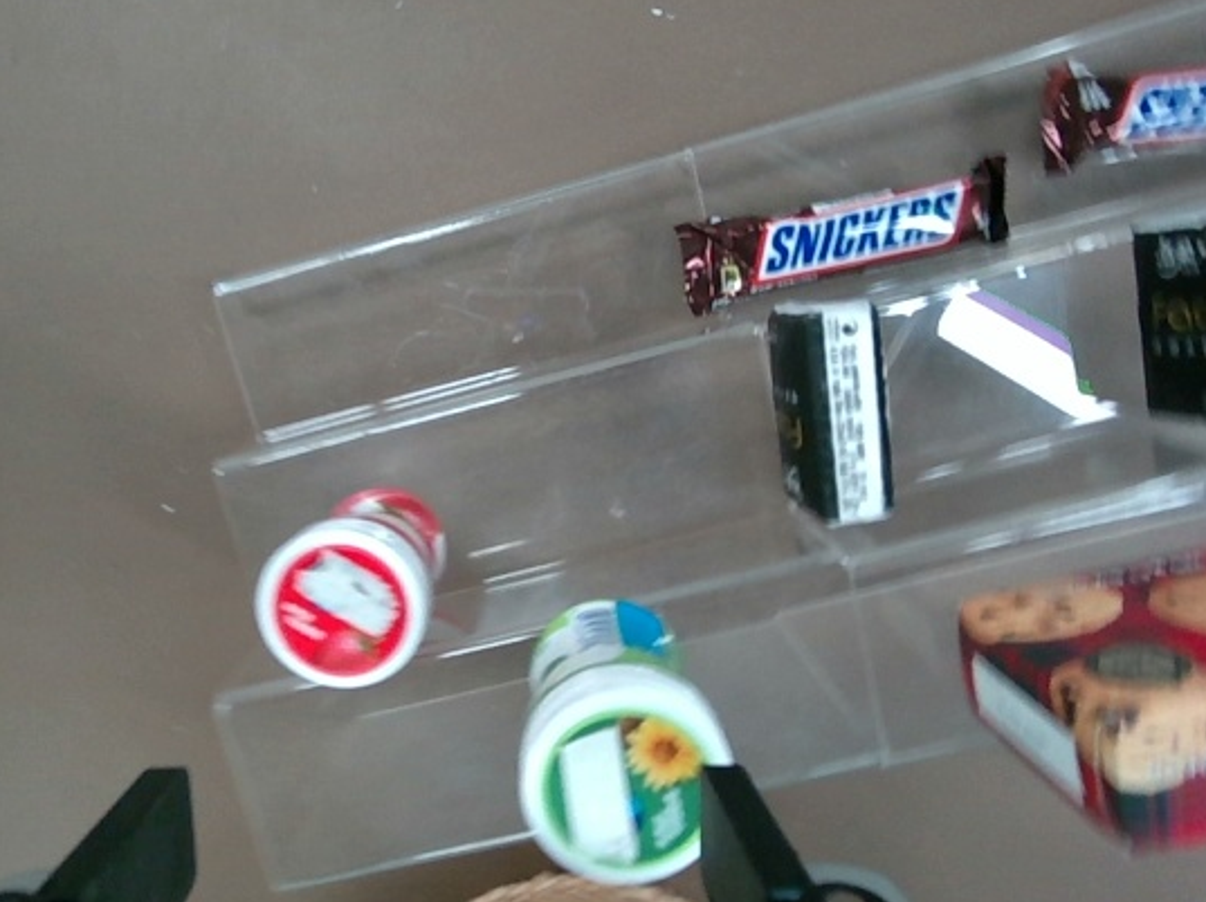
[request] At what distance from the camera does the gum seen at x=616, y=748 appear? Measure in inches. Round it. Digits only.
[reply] 9
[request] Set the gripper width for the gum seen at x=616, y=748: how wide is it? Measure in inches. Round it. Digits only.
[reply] 2
